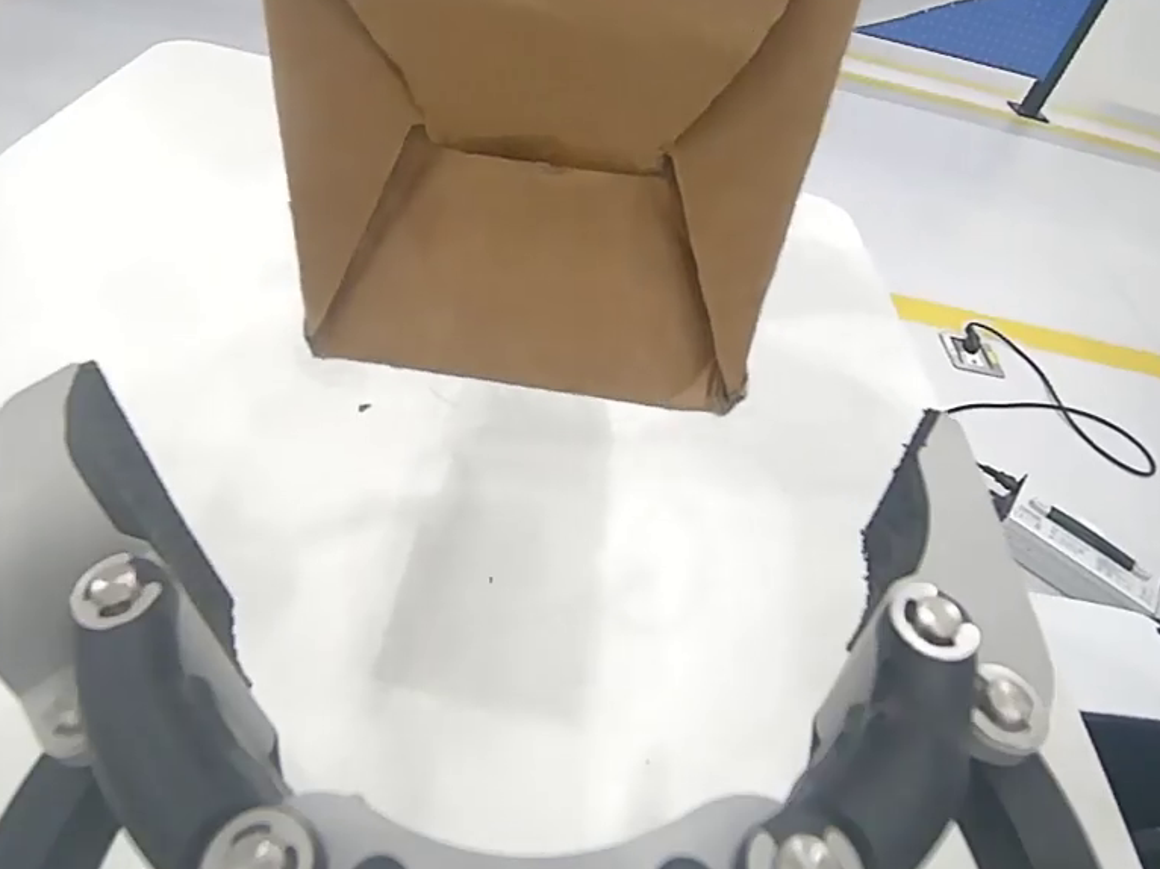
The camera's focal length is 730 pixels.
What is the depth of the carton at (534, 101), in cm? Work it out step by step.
Physical size: about 7.9 cm
Opposite edges: (272, 81), (822, 124)
Apparent size = sqrt((822 - 272)^2 + (124 - 81)^2) = 552 px
Distance from the camera = focal length * physical size / apparent size = 730 * 7.9 / 552 = 10.4 cm
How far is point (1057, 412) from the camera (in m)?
1.52
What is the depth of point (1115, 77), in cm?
282.5
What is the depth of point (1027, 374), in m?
1.61
